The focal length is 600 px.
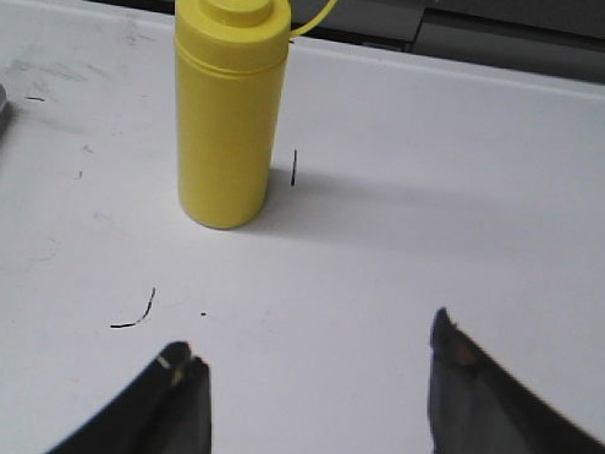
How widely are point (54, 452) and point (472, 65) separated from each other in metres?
0.574

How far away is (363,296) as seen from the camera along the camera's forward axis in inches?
16.31

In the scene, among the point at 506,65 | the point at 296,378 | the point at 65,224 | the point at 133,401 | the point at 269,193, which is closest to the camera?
the point at 133,401

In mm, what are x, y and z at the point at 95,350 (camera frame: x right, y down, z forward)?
(-124, 74, 364)

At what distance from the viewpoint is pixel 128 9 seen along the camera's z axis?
21.70 inches

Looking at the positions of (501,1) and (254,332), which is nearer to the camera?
(254,332)

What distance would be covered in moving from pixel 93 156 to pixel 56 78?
0.292 ft

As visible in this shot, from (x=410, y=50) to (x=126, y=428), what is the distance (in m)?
0.559

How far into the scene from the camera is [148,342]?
1.222 feet

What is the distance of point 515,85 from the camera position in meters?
0.577

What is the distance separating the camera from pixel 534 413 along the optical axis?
0.271ft

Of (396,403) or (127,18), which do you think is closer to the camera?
(396,403)

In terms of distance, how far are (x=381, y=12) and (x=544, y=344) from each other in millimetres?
324

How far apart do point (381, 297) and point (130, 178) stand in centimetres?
20.2

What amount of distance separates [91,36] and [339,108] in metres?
0.224

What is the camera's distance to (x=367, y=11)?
55.4 cm

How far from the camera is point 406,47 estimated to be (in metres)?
0.585

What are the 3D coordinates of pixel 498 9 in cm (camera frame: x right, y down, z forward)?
(17.2, -19.2, 52.9)

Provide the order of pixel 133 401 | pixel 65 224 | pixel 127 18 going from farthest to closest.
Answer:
pixel 127 18 → pixel 65 224 → pixel 133 401

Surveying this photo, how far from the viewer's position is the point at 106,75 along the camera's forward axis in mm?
500

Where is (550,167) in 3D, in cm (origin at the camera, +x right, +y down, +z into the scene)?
(21.3, -5.1, 51.8)

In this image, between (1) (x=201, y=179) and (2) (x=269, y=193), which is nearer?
(1) (x=201, y=179)

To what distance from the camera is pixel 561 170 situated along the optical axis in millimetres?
518
